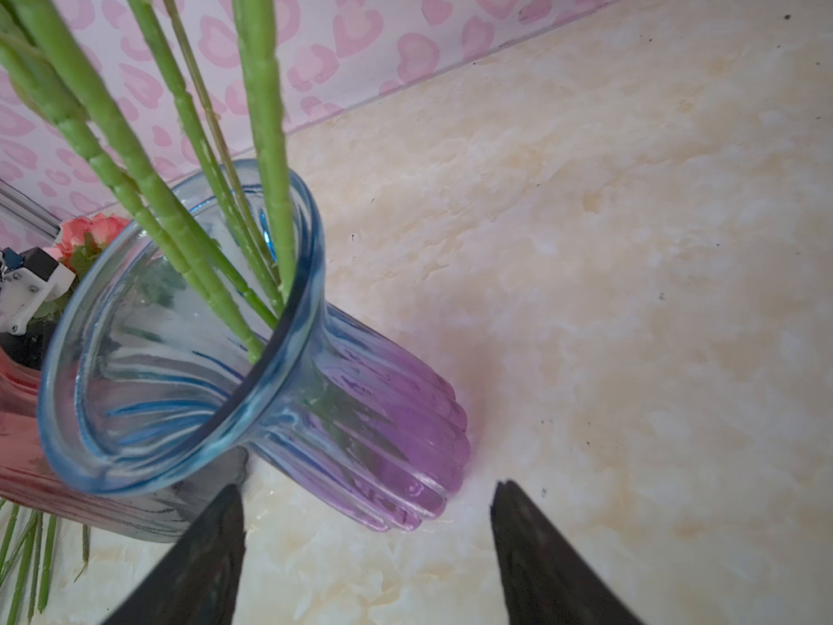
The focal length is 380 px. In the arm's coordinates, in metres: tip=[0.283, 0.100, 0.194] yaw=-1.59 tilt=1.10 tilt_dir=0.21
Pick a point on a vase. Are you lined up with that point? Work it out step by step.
Vase: at (157, 396)
Spot straight below the gripper: (486, 534)
Offset right in the image ≈ -0.076 m
Offset up in the image ≈ 0.035 m
Image right, in the arm's axes = (cos(yaw), sin(yaw)) = (cos(-1.59), sin(-1.59)) = (-0.019, -1.000)
Image up, in the arm's axes = (-sin(yaw), cos(yaw)) = (1.000, -0.019)
Move = offset right · image right + offset up · image up = -0.076 · (-0.019, -1.000) + 0.035 · (1.000, -0.019) = (0.036, 0.075) m
Target = tip + move = (0.283, 0.100) + (0.036, 0.075) = (0.319, 0.175) m
Length of the move = √(0.036² + 0.075²) = 0.083 m
Lined up (within 0.02 m)? 0.083 ≥ 0.02, so no
